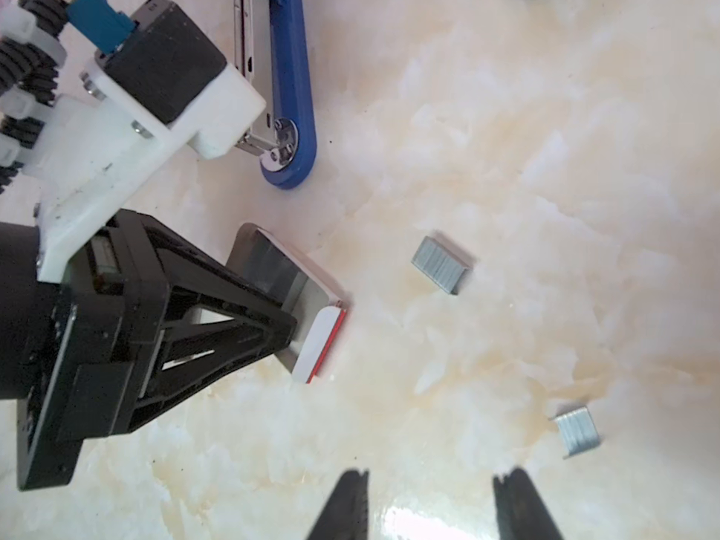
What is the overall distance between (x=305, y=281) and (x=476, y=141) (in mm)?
106

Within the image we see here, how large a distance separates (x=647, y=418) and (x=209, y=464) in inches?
8.85

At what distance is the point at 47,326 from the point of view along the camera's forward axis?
7.21 inches

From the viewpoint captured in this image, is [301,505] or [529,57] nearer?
[529,57]

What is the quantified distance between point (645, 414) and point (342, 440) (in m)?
0.13

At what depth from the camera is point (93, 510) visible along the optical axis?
1.169ft

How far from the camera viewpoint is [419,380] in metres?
0.22

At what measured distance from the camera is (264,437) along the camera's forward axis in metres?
0.27

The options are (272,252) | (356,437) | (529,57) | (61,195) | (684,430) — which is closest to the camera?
(684,430)

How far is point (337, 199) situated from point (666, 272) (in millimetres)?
155

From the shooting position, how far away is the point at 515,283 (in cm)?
19.3

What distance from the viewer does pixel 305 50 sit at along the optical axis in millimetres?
286

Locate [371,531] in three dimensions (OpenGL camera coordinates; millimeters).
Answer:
(7, -102, -224)

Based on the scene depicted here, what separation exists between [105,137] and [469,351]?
15.0 cm

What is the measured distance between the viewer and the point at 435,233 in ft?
0.72

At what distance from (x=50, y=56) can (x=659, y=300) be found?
0.21 m

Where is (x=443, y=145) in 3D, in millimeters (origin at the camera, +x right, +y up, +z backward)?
(39, 54, -221)

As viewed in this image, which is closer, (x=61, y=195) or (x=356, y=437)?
(x=61, y=195)

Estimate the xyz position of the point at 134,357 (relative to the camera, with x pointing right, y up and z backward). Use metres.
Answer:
(-0.073, -0.026, -0.183)

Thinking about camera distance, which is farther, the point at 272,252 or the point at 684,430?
the point at 272,252

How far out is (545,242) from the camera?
0.613 feet

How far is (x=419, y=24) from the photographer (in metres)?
0.24

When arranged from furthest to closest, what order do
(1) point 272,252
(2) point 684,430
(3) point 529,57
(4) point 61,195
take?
1. (1) point 272,252
2. (3) point 529,57
3. (4) point 61,195
4. (2) point 684,430
